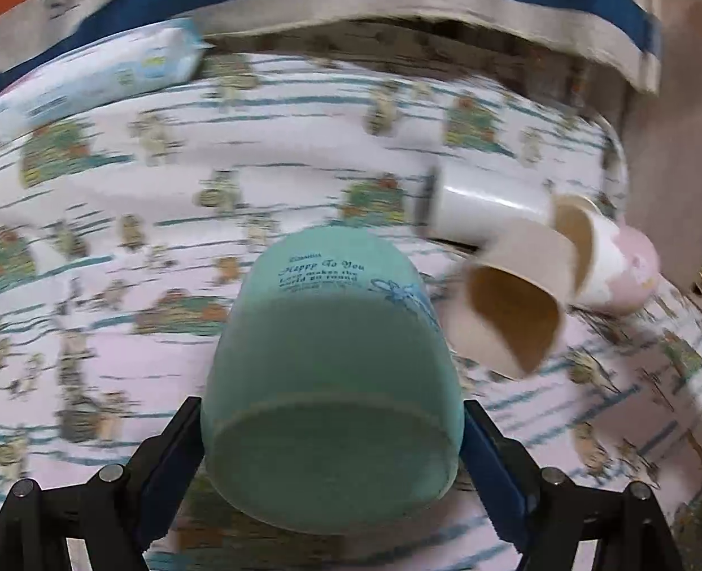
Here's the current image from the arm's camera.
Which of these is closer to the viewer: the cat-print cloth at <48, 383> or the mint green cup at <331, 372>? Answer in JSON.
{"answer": "mint green cup"}
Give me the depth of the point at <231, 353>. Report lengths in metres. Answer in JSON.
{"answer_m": 0.090}
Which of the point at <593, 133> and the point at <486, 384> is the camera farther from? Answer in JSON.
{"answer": "point at <593, 133>"}
